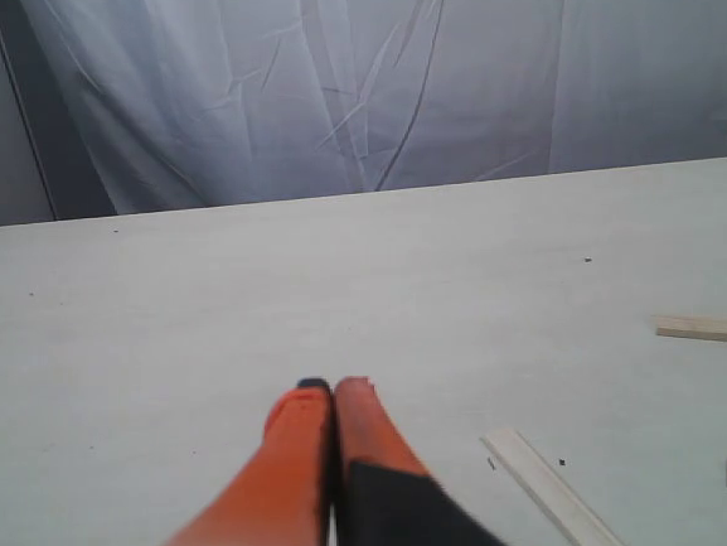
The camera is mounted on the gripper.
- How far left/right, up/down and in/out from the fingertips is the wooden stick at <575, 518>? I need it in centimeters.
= 12.4 to the right, 16.6 down and 15.2 forward
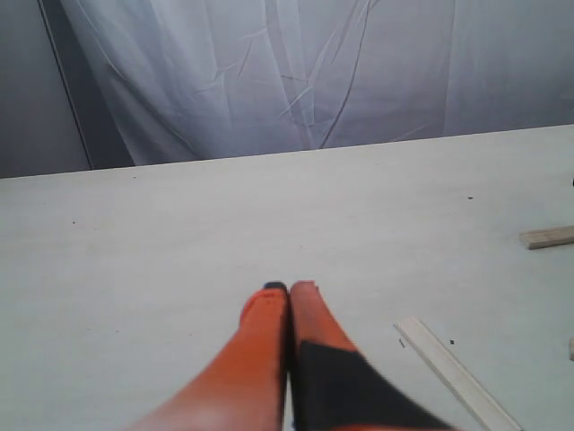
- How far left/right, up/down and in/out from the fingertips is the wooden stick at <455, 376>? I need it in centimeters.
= 12.1 to the right, 16.5 down and 15.7 forward
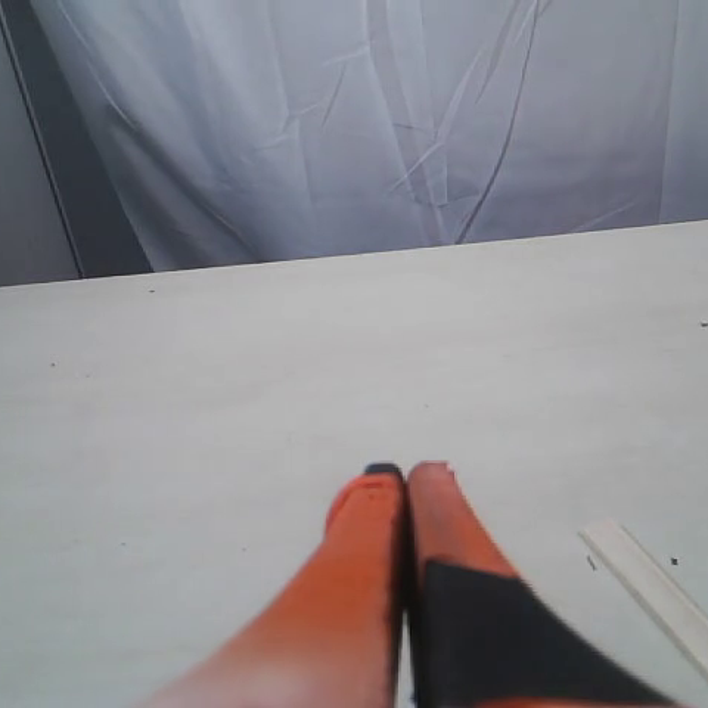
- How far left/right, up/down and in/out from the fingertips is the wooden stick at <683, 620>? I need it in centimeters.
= 12.3 to the right, 16.6 down and 15.6 forward
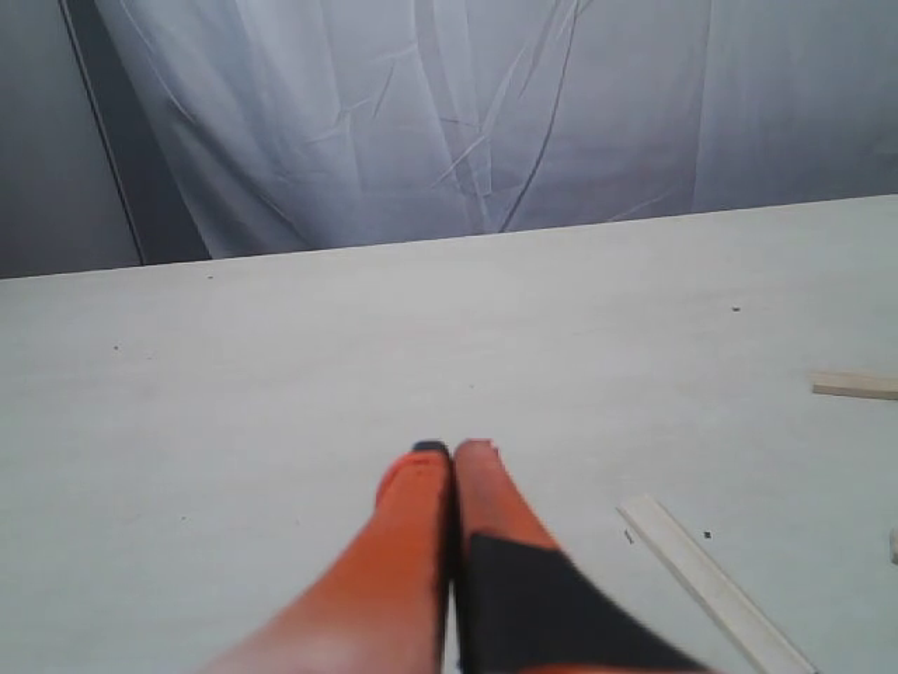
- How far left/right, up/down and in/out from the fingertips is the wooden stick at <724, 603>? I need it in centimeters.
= 12.4 to the right, 16.6 down and 14.9 forward
